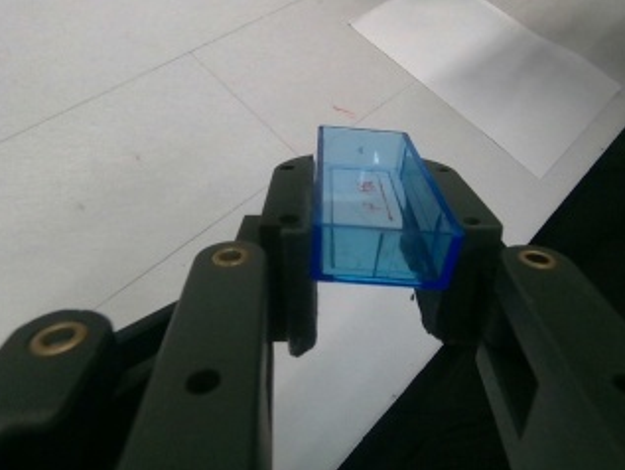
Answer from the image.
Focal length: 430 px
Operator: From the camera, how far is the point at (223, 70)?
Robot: 23.5 centimeters
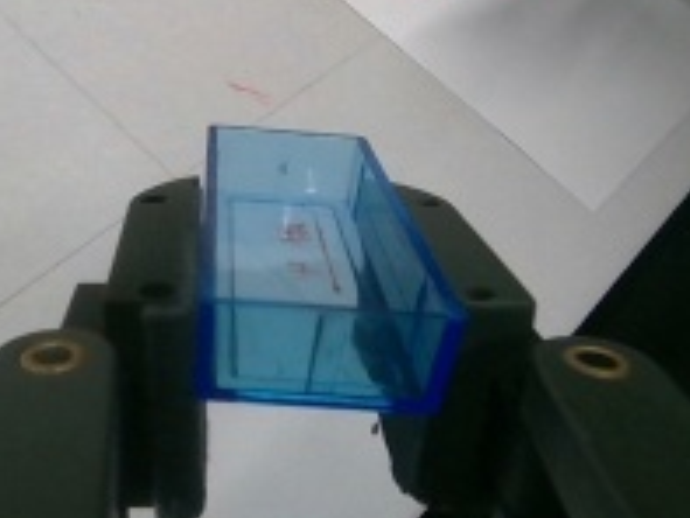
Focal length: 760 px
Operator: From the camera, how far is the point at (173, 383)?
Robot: 8.4 centimeters
